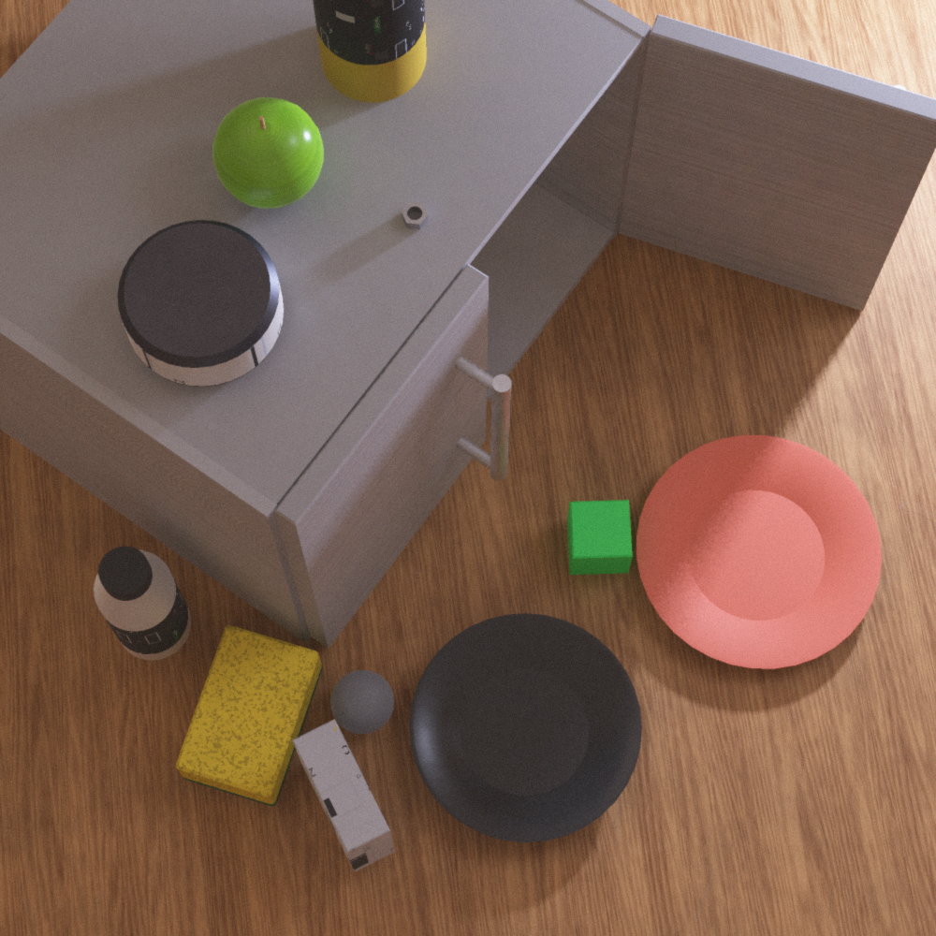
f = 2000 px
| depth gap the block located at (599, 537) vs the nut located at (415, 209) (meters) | 0.17 |
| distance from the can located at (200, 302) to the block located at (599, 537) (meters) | 0.34 |
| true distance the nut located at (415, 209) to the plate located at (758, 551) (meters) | 0.36 |
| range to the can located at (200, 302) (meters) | 1.05 |
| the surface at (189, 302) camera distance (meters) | 1.05 |
